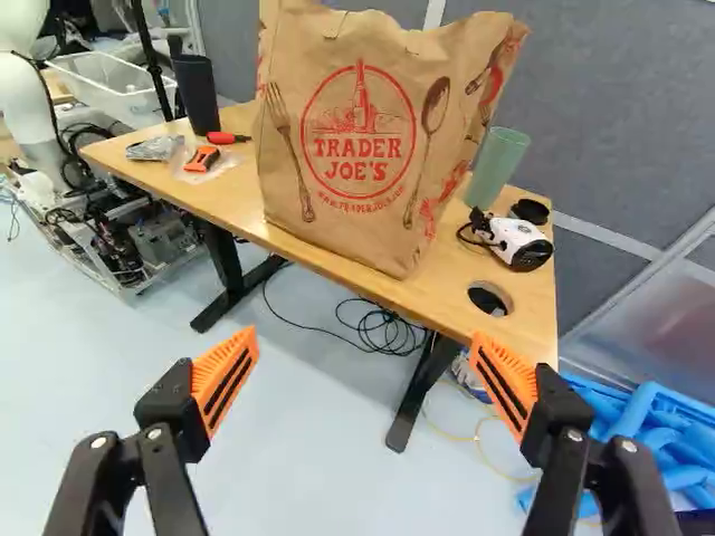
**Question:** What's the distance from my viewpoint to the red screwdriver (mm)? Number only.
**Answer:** 682

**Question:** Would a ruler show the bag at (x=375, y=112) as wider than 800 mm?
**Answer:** no

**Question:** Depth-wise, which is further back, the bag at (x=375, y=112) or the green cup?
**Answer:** green cup

